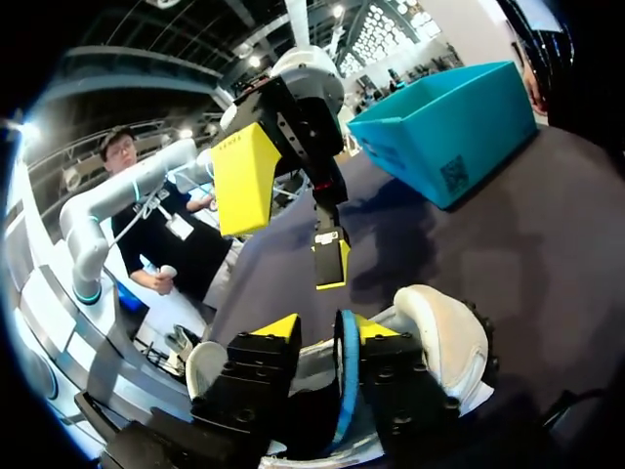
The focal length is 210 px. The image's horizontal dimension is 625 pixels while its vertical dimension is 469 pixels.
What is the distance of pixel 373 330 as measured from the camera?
9.0cm

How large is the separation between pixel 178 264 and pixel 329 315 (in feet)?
2.68

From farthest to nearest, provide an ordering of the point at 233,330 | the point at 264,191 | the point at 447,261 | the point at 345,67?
1. the point at 345,67
2. the point at 233,330
3. the point at 447,261
4. the point at 264,191

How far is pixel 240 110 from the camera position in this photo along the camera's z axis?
8.2cm

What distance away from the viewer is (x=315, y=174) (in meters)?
0.17

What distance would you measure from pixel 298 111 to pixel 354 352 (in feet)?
0.48

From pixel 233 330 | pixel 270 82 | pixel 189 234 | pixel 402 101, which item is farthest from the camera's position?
pixel 189 234

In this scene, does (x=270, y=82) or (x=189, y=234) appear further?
(x=189, y=234)

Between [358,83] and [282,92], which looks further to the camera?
[358,83]

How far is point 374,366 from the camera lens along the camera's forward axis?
67 mm

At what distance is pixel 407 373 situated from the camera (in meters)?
0.06

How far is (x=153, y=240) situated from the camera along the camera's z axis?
67.1cm

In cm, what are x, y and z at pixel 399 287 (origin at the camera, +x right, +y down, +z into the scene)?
(8.7, 5.6, 22.9)

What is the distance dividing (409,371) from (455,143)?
10.38 inches

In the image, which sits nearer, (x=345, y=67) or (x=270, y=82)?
(x=270, y=82)

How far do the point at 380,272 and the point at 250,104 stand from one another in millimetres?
244

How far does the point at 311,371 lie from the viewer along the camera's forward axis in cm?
12.5

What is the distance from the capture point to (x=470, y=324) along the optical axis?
74 mm

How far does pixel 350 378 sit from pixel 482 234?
222 millimetres

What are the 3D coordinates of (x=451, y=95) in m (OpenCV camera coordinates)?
(0.155, -0.180, 0.171)

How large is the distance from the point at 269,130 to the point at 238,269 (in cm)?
73.7

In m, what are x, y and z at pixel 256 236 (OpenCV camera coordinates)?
(-0.311, -0.015, 0.878)

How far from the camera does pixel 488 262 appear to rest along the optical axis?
16.5cm
